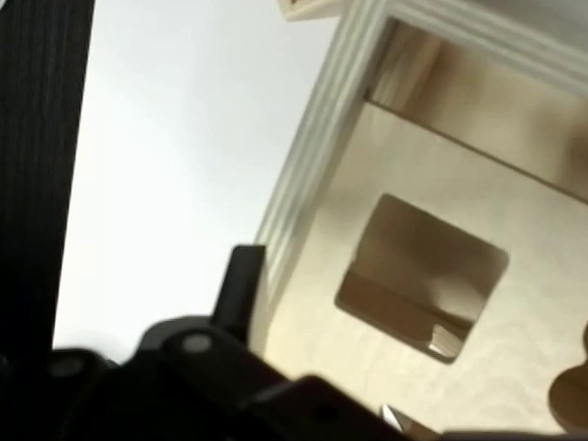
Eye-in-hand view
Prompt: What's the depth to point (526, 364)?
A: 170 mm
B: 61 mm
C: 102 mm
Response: A: 170 mm

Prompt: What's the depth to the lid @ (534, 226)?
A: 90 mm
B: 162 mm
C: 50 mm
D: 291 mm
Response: B: 162 mm

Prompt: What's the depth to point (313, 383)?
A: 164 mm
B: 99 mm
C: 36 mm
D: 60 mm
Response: B: 99 mm

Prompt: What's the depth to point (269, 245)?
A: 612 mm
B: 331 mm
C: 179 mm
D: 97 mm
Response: C: 179 mm

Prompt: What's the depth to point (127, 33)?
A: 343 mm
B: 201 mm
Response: A: 343 mm

